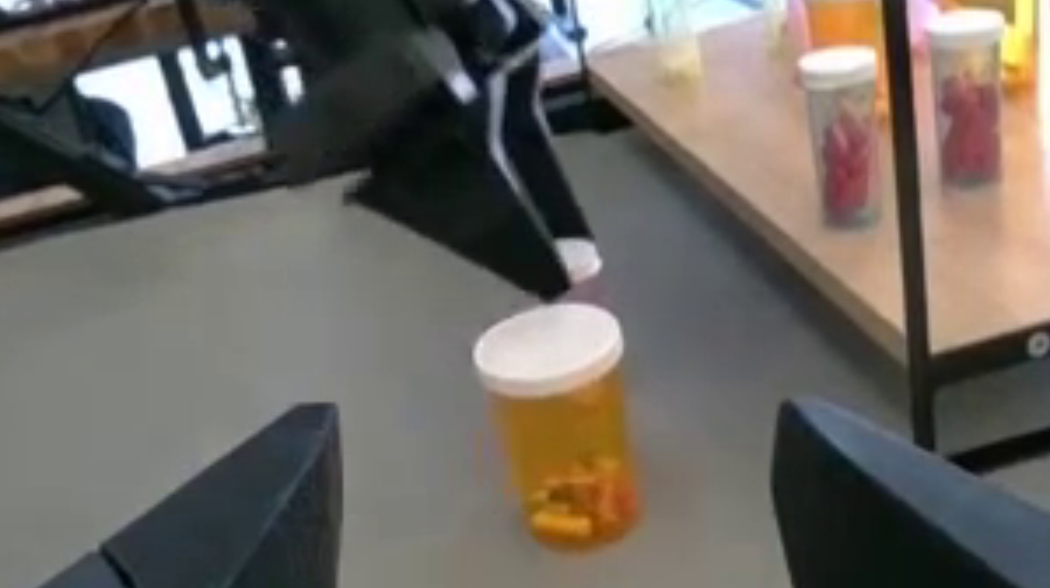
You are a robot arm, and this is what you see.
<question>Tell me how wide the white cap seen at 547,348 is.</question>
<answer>4.4 centimetres</answer>
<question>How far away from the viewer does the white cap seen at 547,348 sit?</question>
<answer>34.0 centimetres</answer>
